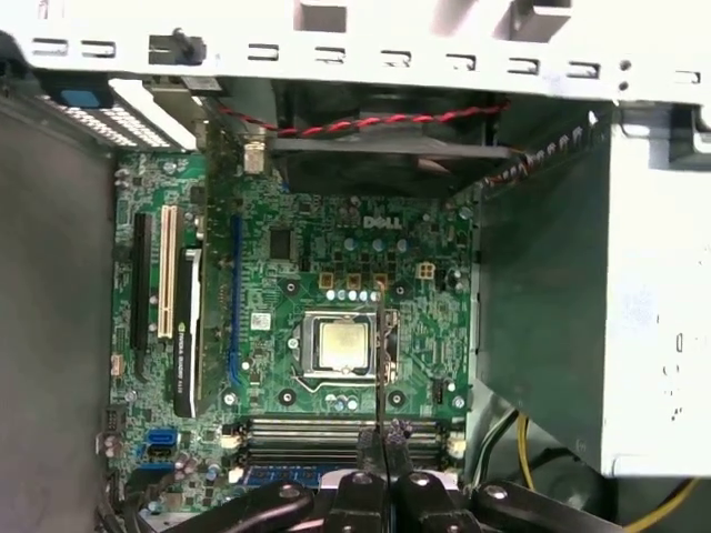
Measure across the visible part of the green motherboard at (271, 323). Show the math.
True size ~ 24.4 cm
Opposite edges: (113, 316), (470, 333)
Size in the image = sqrt((470 - 113)**2 + (333 - 316)**2) = 357 px
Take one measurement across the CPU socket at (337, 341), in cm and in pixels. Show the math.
True size ~ 4.6 cm
Opposite edges: (337, 311), (337, 379)
Size in the image = 379 - 311 = 68 px
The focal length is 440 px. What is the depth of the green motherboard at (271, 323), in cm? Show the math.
Distance from the camera = focal length * true size / size in the image = 440 * 24.4 / 357 = 30.1 cm
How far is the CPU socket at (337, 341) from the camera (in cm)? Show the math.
Distance from the camera = focal length * true size / size in the image = 440 * 4.6 / 68 = 29.8 cm
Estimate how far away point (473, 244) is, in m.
0.316
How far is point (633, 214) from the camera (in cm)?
16.6
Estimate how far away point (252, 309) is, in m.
0.300
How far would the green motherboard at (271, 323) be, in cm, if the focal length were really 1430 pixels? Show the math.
Distance from the camera = focal length * true size / size in the image = 1430 * 24.4 / 357 = 97.7 cm
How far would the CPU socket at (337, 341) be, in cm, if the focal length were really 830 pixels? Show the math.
Distance from the camera = focal length * true size / size in the image = 830 * 4.6 / 68 = 56.1 cm
